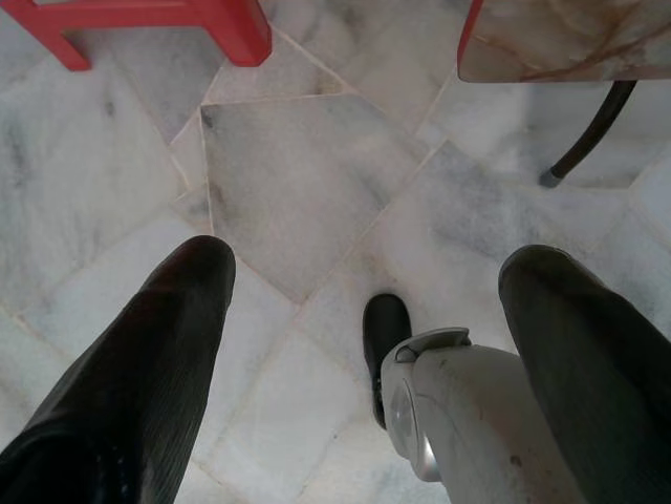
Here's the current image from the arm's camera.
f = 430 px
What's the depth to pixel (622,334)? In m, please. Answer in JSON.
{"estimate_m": 0.067}
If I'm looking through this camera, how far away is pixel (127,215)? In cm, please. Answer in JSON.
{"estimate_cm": 65.9}
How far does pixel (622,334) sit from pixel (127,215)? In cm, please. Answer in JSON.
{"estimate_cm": 70.2}
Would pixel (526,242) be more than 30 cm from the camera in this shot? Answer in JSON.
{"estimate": true}
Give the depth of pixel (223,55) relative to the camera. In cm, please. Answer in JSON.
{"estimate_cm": 65.9}
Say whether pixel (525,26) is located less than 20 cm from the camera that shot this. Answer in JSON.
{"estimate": false}
